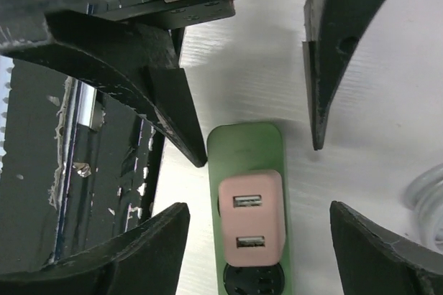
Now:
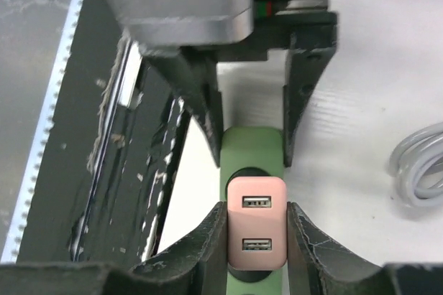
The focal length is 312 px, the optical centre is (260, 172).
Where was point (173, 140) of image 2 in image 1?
[146, 167]
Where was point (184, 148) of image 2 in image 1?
[159, 176]
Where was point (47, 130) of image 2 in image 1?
[0, 158]
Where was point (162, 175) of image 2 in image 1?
[137, 209]
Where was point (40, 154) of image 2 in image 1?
out of view
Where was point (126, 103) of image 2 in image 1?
[88, 123]
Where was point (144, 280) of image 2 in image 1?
on the gripper
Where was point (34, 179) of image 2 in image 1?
out of view
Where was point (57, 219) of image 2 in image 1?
[24, 260]
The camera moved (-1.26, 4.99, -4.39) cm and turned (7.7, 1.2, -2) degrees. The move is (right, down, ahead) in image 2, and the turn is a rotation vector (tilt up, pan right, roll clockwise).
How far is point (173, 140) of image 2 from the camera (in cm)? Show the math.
Match in image 1: (146, 167)
Lens distortion: small
With the camera's turn undone = (146, 167) rotated by (-7.7, -1.2, 2) degrees = (137, 205)
Shift in y = 205 − 140 = 65 px
Pixels from centre = 205 − 172 = 33 px
Depth = (focal length × move down − pixels from centre × move ahead) ÷ shift = (312 × 4.99 − 33 × (-4.39)) ÷ 65 = (1556.88 − (-144.87)) ÷ 65 = 1701.75 ÷ 65 = 26.2 cm
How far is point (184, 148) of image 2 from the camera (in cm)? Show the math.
Match in image 1: (159, 176)
Lens distortion: small
With the camera's turn undone = (159, 176) rotated by (-7.7, -1.2, 2) degrees = (150, 215)
Shift in y = 215 − 148 = 67 px
Pixels from centre = 215 − 172 = 43 px
Depth = (focal length × move down − pixels from centre × move ahead) ÷ shift = (312 × 4.99 − 43 × (-4.39)) ÷ 67 = (1556.88 − (-188.77)) ÷ 67 = 1745.65 ÷ 67 = 26.1 cm
